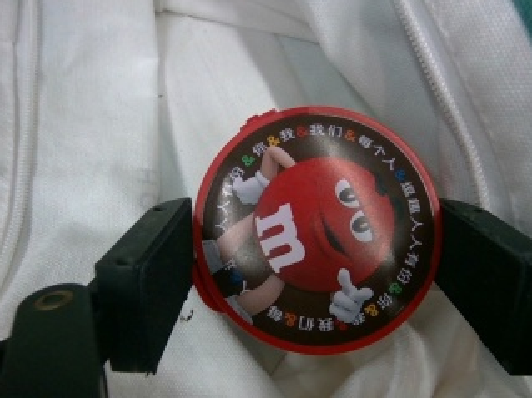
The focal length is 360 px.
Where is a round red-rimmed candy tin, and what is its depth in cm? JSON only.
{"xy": [317, 238], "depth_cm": 9.0}
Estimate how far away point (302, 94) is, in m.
0.176
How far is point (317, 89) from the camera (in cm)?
17.5
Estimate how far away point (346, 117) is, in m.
0.096
